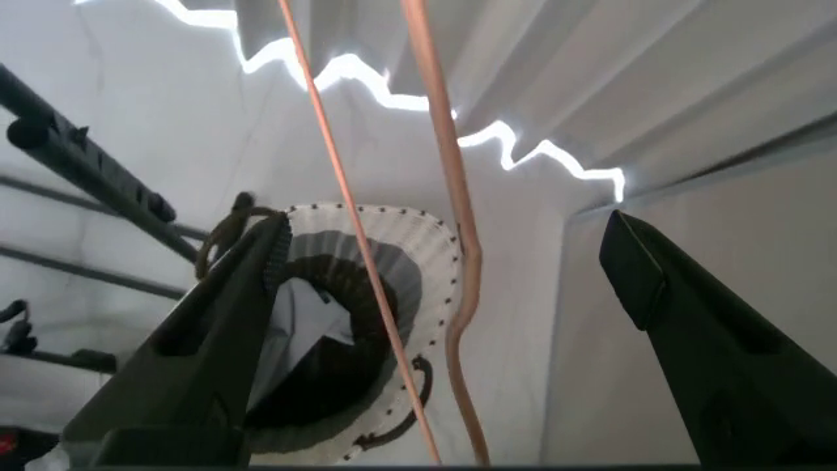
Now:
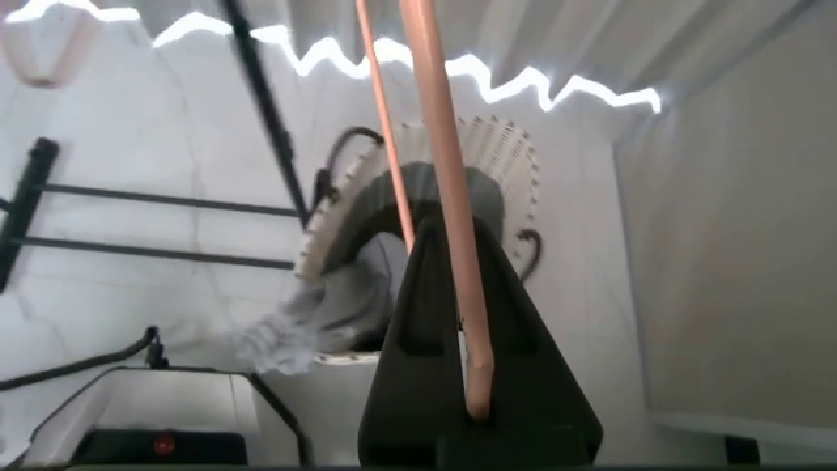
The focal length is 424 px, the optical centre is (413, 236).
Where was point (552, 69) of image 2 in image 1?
[522, 129]
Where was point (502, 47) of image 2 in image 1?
[473, 95]
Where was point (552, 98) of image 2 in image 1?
[515, 159]
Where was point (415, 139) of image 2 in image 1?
[328, 216]
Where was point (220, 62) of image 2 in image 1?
[151, 33]
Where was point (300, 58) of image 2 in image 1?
[247, 56]
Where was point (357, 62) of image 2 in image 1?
[313, 74]
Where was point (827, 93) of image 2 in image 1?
[777, 254]
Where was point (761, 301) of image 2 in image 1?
[664, 446]
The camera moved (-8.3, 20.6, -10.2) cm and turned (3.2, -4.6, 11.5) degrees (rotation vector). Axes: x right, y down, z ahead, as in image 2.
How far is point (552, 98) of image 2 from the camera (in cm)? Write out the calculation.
Same point in image 1: (515, 159)
Lens distortion: small
Without the rotation = (515, 159) rotated by (-3.2, 4.6, -11.5) degrees = (535, 159)
Shift in y = 159 - 98 = 61 px
Pixels from centre = 159 - 236 = -77 px
Depth = (focal length · move down - pixels from centre · move ahead) / shift = (424 · 20.6 - (-77) · (-10.2)) / 61 = (8734.4 - 785.4) / 61 = 7949 / 61 = 130.3 cm
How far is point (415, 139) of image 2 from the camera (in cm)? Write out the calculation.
Same point in image 1: (328, 216)
Lens distortion: small
Without the rotation = (328, 216) rotated by (-3.2, 4.6, -11.5) degrees = (363, 253)
Shift in y = 253 - 139 = 114 px
Pixels from centre = 253 - 236 = 17 px
Depth = (focal length · move down - pixels from centre · move ahead) / shift = (424 · 20.6 - 17 · (-10.2)) / 114 = (8734.4 - (-173.4)) / 114 = 8907.8 / 114 = 78.1 cm
